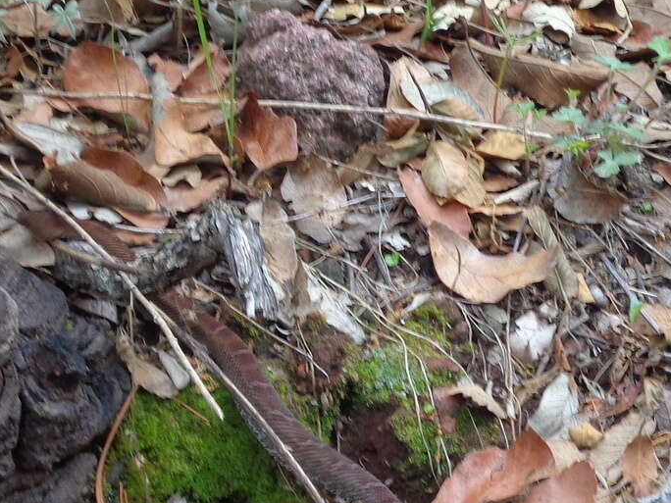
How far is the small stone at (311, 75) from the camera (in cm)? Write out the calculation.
Edges: (238, 58), (379, 117)
True size ~ 10.3 cm
Size in the image = sqrt((379 - 238)**2 + (117 - 58)**2) = 153 px
Focal length ~ 1460 px
Distance from the camera = focal length * true size / size in the image = 1460 * 10.3 / 153 = 98.3 cm
